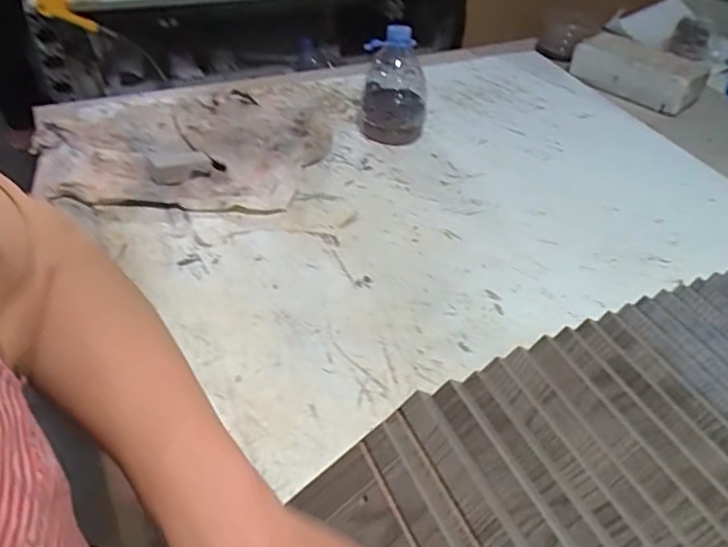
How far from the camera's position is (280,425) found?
48.8cm

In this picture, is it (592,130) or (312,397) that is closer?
(312,397)

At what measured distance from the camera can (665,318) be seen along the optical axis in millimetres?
439

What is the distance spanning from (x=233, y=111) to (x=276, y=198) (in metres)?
0.22

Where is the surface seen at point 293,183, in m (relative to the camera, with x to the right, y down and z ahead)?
(-0.091, -0.118, 0.758)

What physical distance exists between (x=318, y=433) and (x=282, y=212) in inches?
12.41

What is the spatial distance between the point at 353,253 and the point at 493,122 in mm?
415

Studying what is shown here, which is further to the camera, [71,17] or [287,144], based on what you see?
[71,17]

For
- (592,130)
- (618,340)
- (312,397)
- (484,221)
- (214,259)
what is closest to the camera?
(618,340)

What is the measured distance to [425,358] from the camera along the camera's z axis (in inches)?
21.78

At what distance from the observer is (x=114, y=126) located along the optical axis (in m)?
0.83

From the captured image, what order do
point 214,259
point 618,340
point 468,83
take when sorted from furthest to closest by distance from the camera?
point 468,83 > point 214,259 > point 618,340

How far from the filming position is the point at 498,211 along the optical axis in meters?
0.76

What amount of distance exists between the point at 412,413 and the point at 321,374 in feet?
0.54

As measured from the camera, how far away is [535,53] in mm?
1164

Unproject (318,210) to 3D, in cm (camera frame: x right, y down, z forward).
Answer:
(-5.8, -7.9, 72.9)

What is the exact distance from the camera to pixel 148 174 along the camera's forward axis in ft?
2.44

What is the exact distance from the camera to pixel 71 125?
78.6 centimetres

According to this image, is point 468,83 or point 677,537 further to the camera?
point 468,83

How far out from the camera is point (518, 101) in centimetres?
102.3

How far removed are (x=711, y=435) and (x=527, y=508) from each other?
0.14 meters

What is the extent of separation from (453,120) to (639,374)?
2.119 ft

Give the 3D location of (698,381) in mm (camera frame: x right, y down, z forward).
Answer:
(230, 75, 400)
